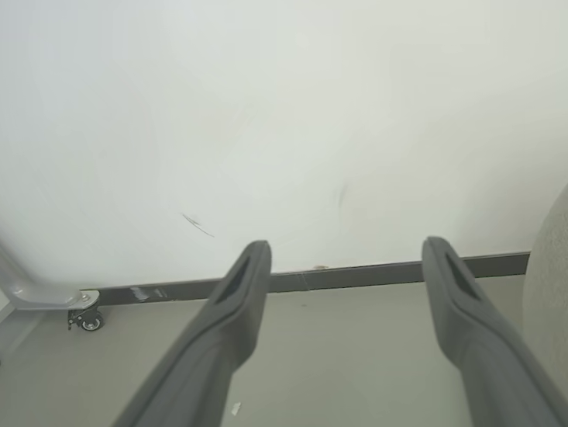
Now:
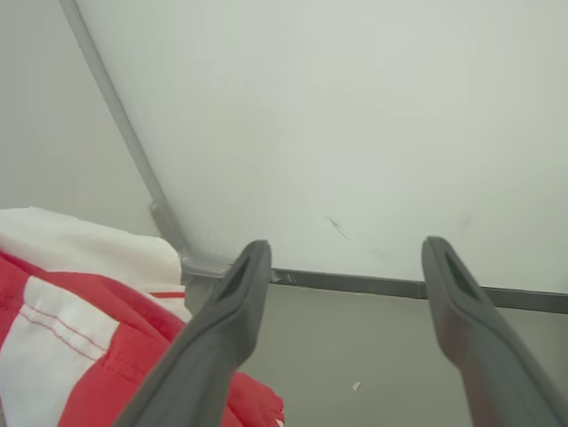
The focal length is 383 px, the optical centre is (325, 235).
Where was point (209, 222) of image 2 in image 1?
[43, 242]
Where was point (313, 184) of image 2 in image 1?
[153, 176]
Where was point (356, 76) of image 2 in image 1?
[165, 32]
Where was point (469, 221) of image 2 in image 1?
[338, 194]
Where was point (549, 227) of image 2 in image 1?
[421, 187]
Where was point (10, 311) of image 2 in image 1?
out of view
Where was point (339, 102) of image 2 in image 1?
[154, 69]
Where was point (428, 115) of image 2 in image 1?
[262, 72]
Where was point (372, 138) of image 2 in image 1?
[205, 110]
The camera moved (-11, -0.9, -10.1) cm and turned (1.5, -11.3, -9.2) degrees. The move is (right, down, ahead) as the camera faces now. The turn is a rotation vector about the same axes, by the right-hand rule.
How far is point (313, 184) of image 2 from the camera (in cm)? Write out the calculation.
Match in image 1: (153, 176)
Lens distortion: small
Corrected for the turn = (153, 176) rotated by (-1.5, 11.3, 9.2) degrees = (247, 170)
Shift in x = 247 − 313 = -66 px
Pixels from centre = 247 − 325 = -78 px
Depth = (focal length × move right − pixels from centre × move ahead) / shift = (383 × (-11) − (-78) × (-10.1)) / (-66) = (-4213 − 787.8) / (-66) = -5000.8 / (-66) = 75.8 cm
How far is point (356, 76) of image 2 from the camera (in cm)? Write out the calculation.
Match in image 1: (165, 32)
Lens distortion: small
Corrected for the turn = (165, 32) rotated by (-1.5, 11.3, 9.2) degrees = (280, 39)
Shift in x = 280 − 356 = -76 px
Pixels from centre = 280 − 325 = -45 px
Depth = (focal length × move right − pixels from centre × move ahead) / shift = (383 × (-11) − (-45) × (-10.1)) / (-76) = (-4213 − 454.5) / (-76) = -4667.5 / (-76) = 61.4 cm
